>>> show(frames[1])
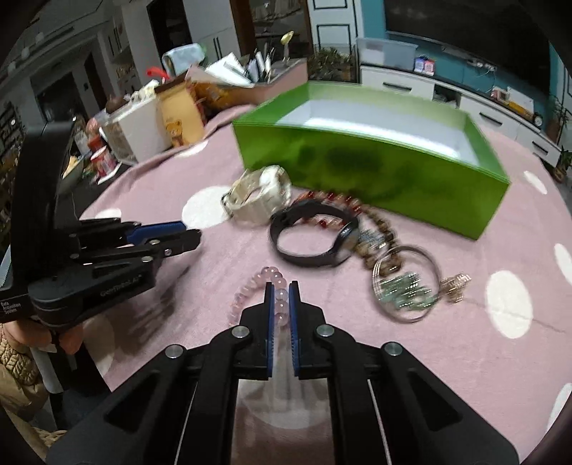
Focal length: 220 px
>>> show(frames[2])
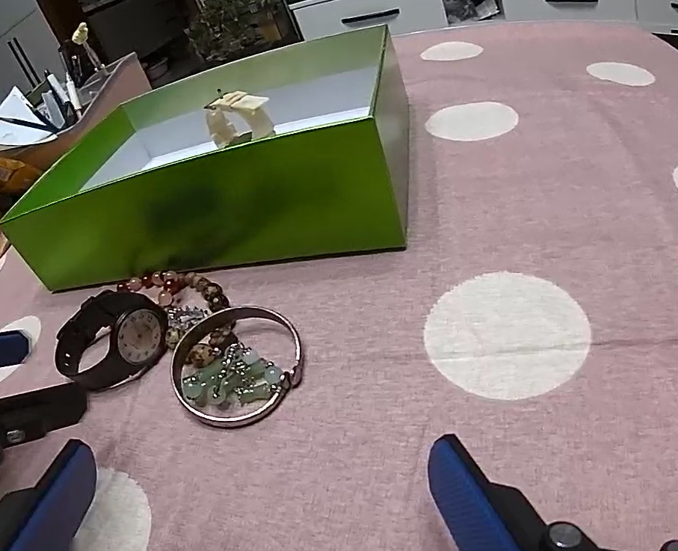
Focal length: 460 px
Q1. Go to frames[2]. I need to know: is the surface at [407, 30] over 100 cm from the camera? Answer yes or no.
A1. Yes

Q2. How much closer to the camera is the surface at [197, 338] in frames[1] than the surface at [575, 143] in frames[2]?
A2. 13.5 cm

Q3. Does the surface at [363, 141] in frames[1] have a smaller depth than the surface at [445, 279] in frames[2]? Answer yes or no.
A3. Yes

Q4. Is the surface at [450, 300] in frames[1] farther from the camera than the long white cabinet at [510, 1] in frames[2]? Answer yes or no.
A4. No

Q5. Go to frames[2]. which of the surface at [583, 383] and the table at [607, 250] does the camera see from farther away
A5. The table at [607, 250]

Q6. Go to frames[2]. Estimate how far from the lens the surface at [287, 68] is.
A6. 37.4 cm

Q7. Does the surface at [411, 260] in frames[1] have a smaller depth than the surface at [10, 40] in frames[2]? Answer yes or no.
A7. Yes

